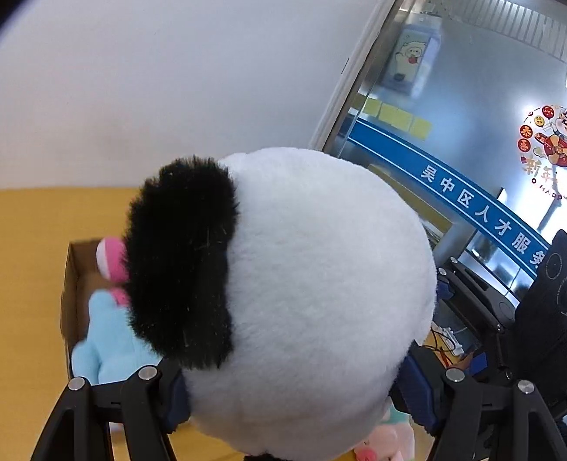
Estimate the distance from the camera to the surface at [183, 438]. Roughly is fine. 27 centimetres
Distance from the surface at [479, 332] to the surface at [133, 356]? Roughly is fine. 35 centimetres
what's the gap in depth from the surface at [479, 332] to the surface at [375, 459]
Roughly is fine. 12 centimetres
Compare the surface at [133, 356] with the surface at [453, 181]: which one is closer to the camera? the surface at [133, 356]
Q: distance between the surface at [370, 72] and the surface at [172, 438]? Roughly is fine. 124 centimetres
